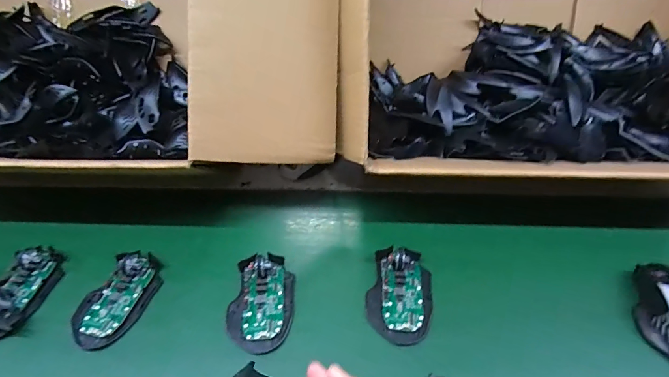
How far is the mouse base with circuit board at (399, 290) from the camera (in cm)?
42.4
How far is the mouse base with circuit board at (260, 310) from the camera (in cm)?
41.8
